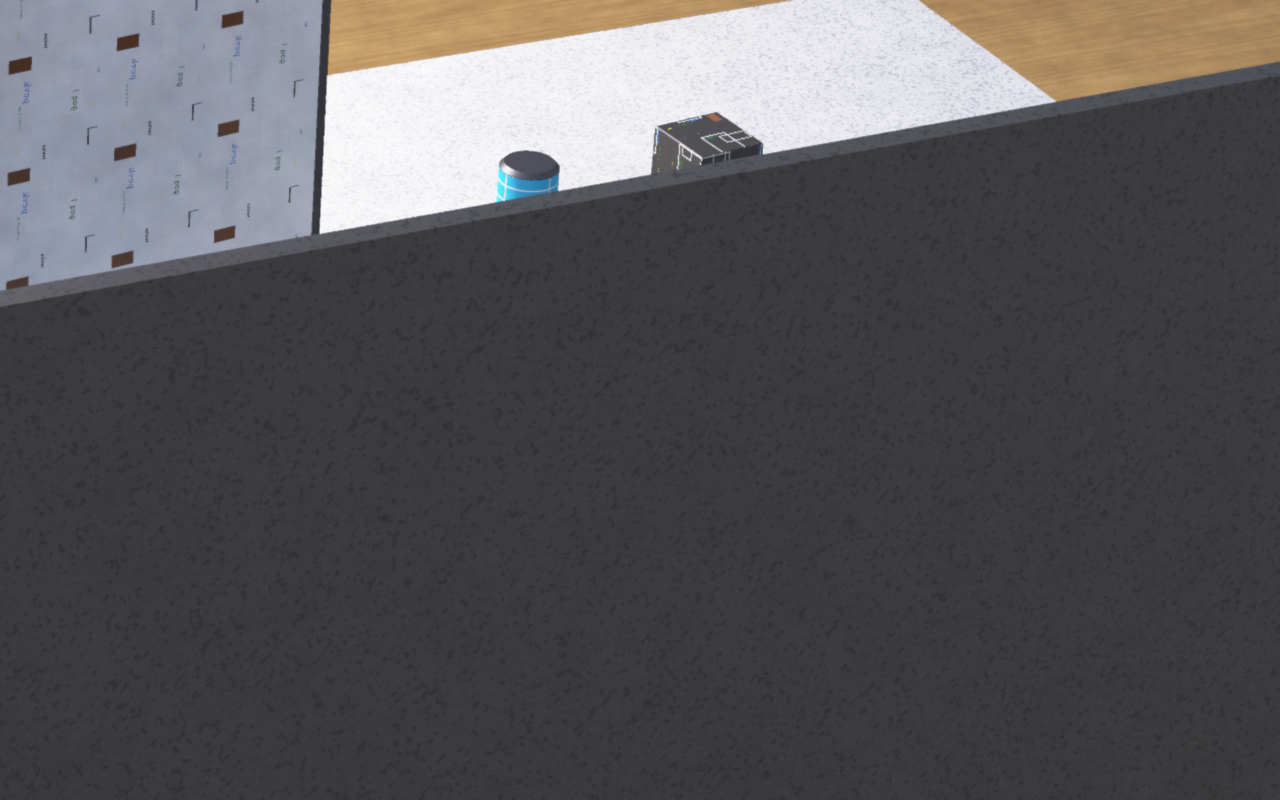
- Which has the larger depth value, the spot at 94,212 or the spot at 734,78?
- The spot at 734,78 is more distant.
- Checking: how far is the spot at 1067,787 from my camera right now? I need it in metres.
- Around 3.56 meters.
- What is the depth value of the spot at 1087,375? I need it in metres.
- 3.36 meters or so.
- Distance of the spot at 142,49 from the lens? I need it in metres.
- Close to 3.55 meters.
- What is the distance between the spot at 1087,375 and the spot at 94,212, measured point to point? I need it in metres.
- Close to 0.81 meters.
